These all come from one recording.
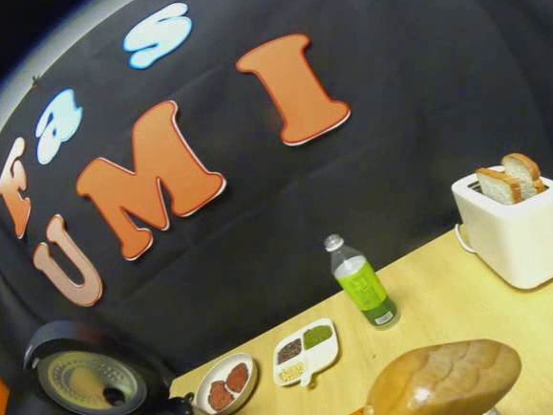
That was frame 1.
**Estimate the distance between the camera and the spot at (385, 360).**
Approximately 393mm

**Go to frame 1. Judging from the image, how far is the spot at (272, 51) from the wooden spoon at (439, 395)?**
Approximately 727mm

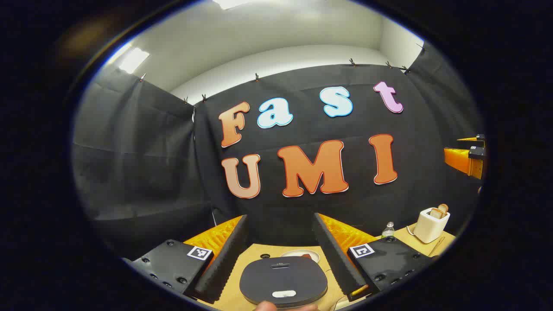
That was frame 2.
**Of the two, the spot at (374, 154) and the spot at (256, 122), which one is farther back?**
The spot at (256, 122)

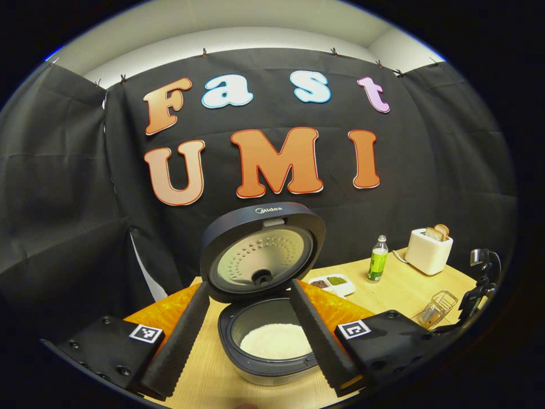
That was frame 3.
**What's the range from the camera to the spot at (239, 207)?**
Approximately 730mm

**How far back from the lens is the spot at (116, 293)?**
Approximately 532mm

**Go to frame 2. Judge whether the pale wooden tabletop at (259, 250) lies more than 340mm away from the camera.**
Yes

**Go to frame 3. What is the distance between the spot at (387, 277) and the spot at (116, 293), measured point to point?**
Approximately 1240mm

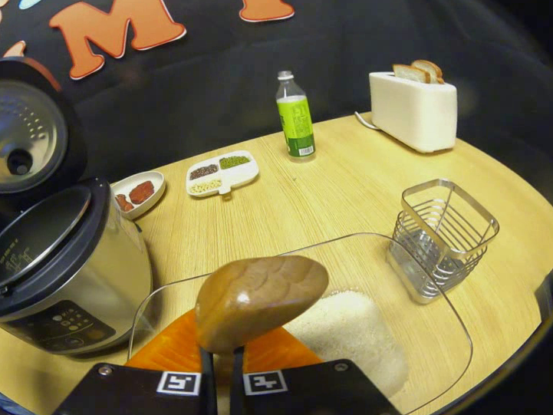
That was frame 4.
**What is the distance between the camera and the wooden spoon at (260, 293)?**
Approximately 75mm

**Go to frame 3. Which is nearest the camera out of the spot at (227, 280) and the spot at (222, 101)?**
The spot at (227, 280)

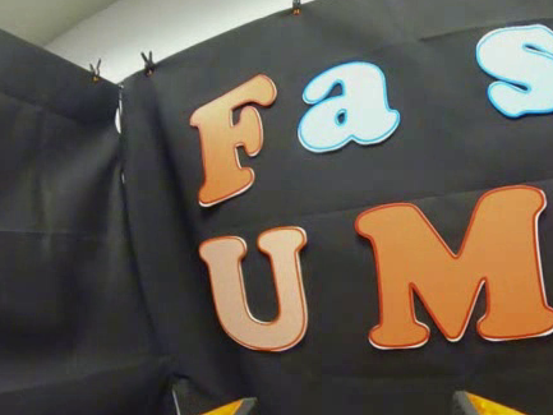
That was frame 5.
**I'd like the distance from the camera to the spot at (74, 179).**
Approximately 1056mm

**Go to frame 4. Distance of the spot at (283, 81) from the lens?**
Approximately 405mm

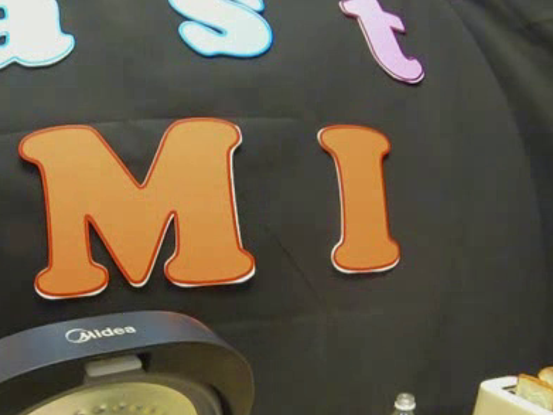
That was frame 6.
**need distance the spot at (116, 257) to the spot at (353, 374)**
Approximately 481mm

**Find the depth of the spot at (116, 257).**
Approximately 657mm

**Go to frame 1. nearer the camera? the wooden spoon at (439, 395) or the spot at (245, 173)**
The wooden spoon at (439, 395)

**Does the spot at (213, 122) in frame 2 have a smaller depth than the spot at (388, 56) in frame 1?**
No

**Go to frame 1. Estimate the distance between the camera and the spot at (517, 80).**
Approximately 546mm

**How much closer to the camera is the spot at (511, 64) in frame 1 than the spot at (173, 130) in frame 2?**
296mm

